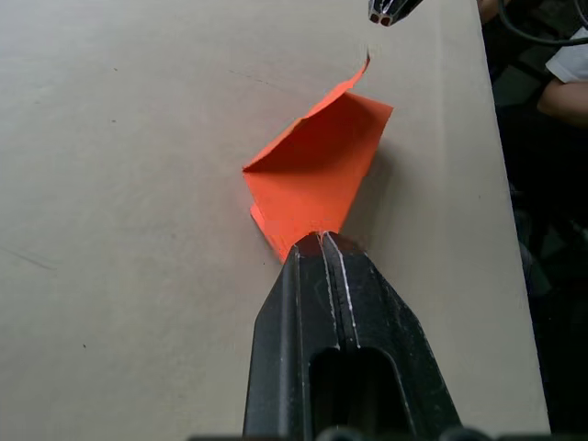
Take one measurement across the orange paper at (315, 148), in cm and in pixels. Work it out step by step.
Actual size ≈ 4.5 cm
Edges: (293, 123), (355, 193)
Apparent size = √((355 - 293)² + (193 - 123)²) = 94 px
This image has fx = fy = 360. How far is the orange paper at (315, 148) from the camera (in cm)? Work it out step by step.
Depth = focal length · actual size / apparent size = 360 · 4.5 / 94 = 17.2 cm
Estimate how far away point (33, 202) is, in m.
0.14
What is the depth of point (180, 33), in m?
0.23
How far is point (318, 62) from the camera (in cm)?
26.4
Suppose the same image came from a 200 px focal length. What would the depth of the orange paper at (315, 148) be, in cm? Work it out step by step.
Depth = focal length · actual size / apparent size = 200 · 4.5 / 94 = 9.6 cm
